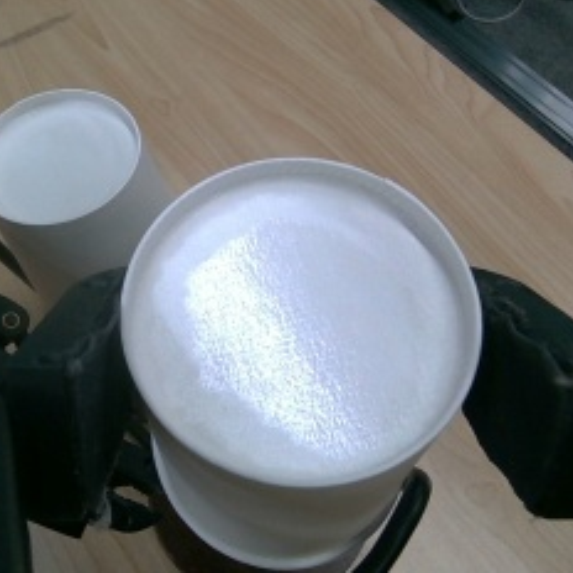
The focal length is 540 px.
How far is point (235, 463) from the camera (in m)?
0.07
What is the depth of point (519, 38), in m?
1.29
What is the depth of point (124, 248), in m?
0.18
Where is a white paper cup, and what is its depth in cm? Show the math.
Location: (302, 319)
Edges: (137, 252), (423, 445)
Apparent span = sqrt((423 - 137)^2 + (445 - 252)^2) = 345 px
True span ≈ 5.1 cm
Distance from the camera = focal length * true span / apparent span = 540 * 5.1 / 345 = 8.0 cm
